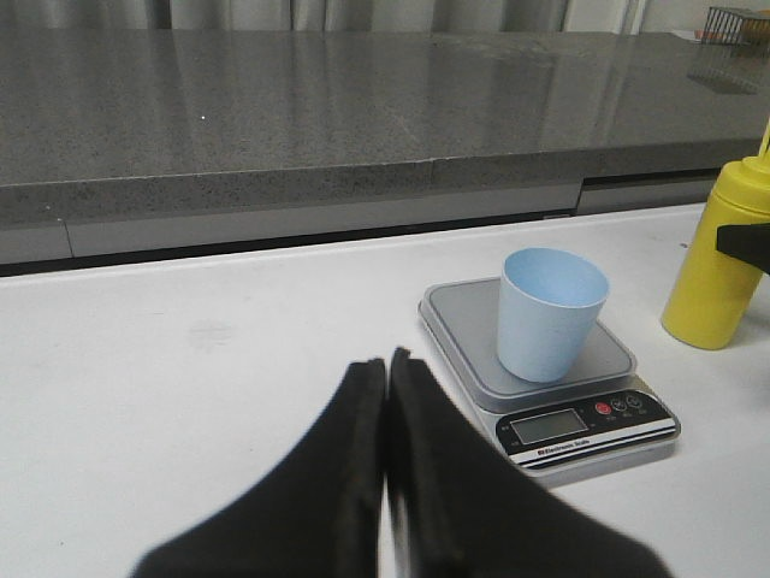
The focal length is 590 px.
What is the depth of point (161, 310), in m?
0.554
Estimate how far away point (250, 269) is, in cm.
61.9
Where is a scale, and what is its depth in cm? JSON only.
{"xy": [594, 422], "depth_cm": 44.4}
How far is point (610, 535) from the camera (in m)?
0.063
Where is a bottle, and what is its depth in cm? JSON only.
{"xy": [712, 292], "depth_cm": 52.6}
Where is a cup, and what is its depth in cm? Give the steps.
Location: (555, 292)
Endpoints: (513, 373), (567, 252)
Size in pixels = √((567 - 513)² + (373 - 252)²) = 133 px
Actual size ≈ 10.1 cm
Distance from the camera = focal length × actual size / size in pixels = 590 × 10.1 / 133 = 44.8 cm
